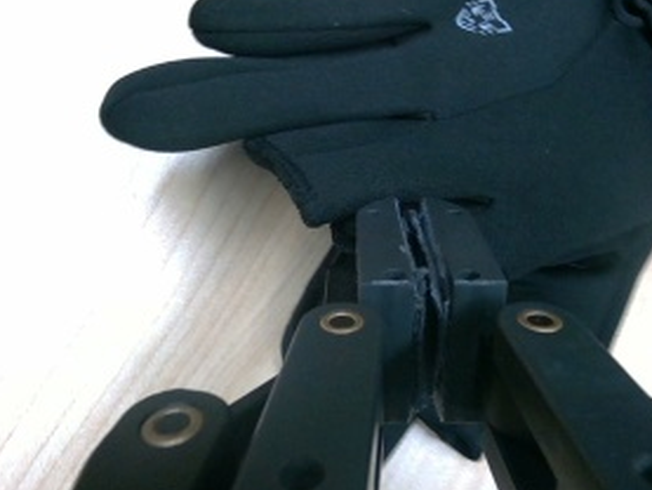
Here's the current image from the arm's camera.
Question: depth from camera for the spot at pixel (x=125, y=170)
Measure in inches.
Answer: 6.2

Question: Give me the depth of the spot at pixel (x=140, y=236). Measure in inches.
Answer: 6.0

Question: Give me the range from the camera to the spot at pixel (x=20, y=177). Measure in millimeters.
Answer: 151

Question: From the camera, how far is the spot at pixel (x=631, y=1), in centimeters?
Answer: 17.0

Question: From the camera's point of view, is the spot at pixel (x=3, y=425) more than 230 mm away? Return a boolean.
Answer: false

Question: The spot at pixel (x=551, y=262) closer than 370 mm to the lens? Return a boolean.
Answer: true

